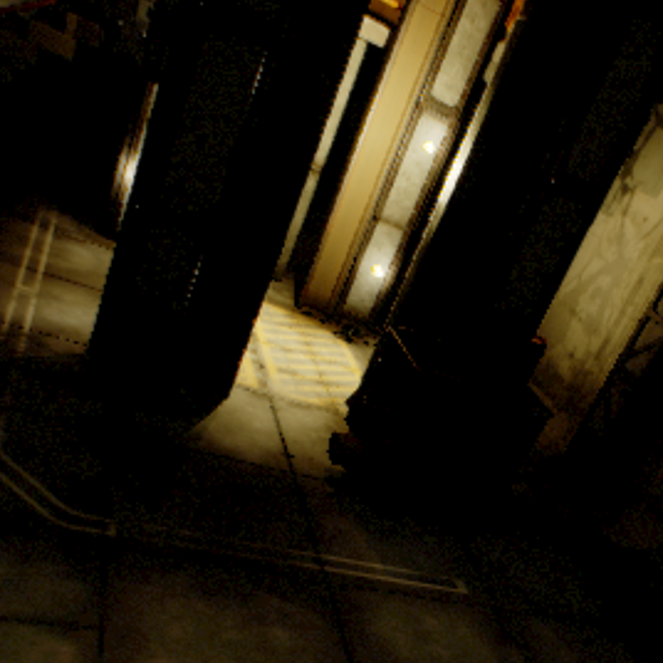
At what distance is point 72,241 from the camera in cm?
1027

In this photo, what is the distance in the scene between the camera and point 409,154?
36.7ft

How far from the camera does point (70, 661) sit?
13.5 feet

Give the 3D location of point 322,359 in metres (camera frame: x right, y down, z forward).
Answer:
(-0.05, 0.40, 9.87)

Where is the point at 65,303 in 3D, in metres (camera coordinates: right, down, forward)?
(-2.50, -0.17, 8.49)

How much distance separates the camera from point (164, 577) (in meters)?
5.00

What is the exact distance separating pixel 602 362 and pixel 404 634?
5.80 meters

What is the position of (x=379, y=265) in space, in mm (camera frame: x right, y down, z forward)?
(758, -838, 11658)

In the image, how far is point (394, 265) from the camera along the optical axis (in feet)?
38.2

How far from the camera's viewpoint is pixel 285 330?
10.4 meters

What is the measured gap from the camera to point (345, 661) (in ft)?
15.7

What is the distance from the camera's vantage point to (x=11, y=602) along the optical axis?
14.4ft

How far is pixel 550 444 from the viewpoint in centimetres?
1008
